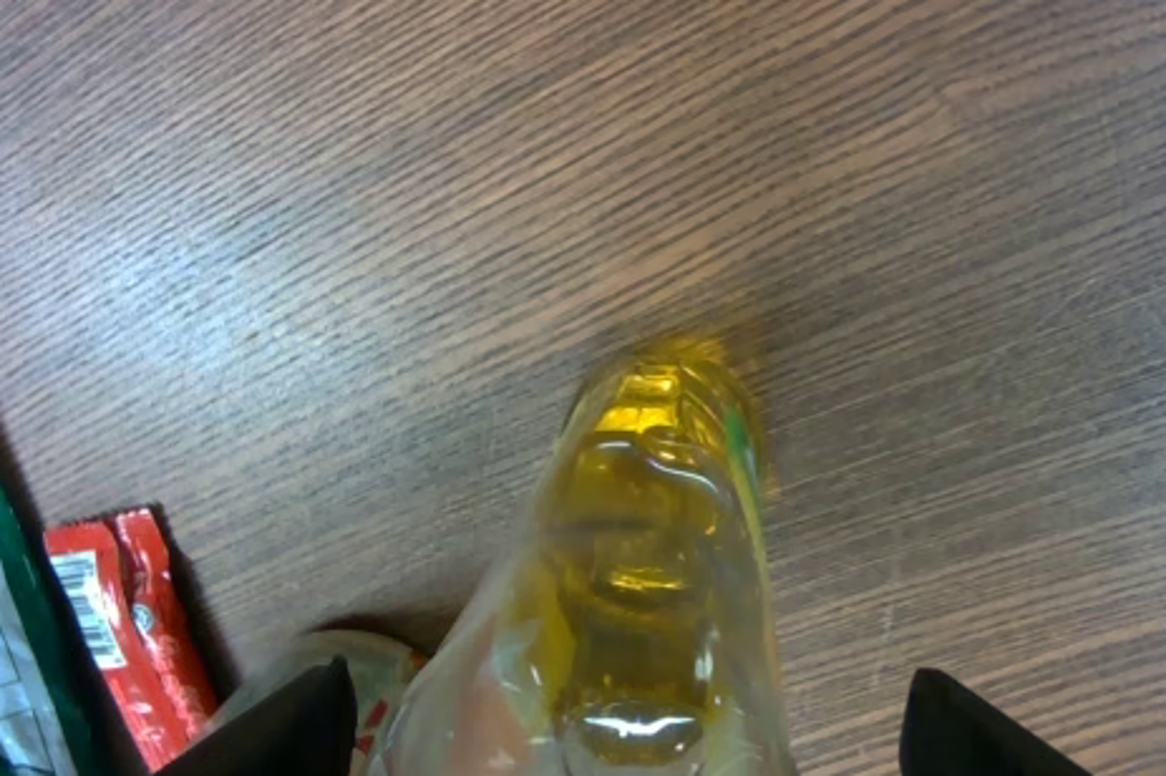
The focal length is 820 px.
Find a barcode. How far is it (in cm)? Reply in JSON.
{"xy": [71, 565], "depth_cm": 21.5}
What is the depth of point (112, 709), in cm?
23.3
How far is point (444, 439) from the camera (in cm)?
19.9
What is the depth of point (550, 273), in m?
0.184
